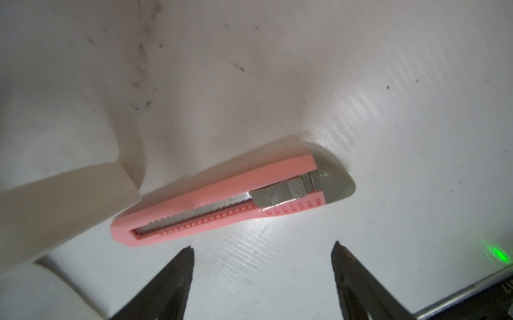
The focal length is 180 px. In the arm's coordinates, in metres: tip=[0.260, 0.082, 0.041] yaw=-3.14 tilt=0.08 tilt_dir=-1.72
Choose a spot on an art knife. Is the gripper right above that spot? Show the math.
Art knife: pixel (222, 204)
Spot straight below the gripper: (260, 214)
Offset right in the picture ≈ -0.024 m
Offset up in the picture ≈ 0.013 m
Picture right, in the arm's axes = (cos(yaw), sin(yaw)) = (cos(-3.14), sin(-3.14)) = (-1.000, -0.002)
Picture up, in the arm's axes = (-sin(yaw), cos(yaw)) = (0.002, -1.000)
Move = offset right × picture right + offset up × picture up = -0.024 × (-1.000, -0.002) + 0.013 × (0.002, -1.000) = (0.024, -0.013) m
Goal = tip + move = (0.260, 0.082) + (0.024, -0.013) = (0.284, 0.069) m
Distance to move = √(0.024² + (-0.013)²) = 0.027 m
Lined up (within 0.02 m)? 0.027 ≥ 0.02, so no
